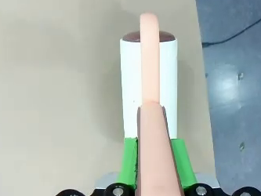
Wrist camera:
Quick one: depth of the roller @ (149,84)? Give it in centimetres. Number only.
16.7

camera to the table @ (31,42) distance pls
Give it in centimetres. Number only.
26.8

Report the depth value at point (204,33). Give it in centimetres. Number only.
106.5

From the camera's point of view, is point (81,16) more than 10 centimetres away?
yes

